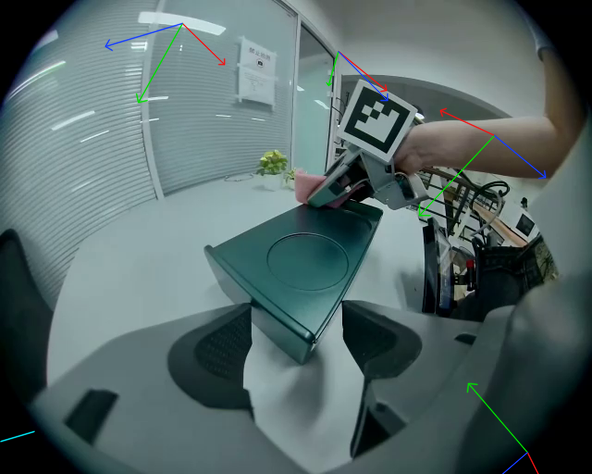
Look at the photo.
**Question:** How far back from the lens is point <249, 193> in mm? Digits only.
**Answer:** 516

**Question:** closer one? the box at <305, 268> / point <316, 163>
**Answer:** box at <305, 268>

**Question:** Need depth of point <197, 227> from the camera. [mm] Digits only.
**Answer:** 302

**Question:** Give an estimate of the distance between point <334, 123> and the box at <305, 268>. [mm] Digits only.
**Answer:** 2184

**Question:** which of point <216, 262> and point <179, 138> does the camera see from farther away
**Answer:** point <179, 138>

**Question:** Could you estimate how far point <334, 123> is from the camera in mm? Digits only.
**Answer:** 1557

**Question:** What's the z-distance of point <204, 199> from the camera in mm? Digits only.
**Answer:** 462

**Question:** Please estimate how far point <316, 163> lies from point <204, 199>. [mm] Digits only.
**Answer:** 1632

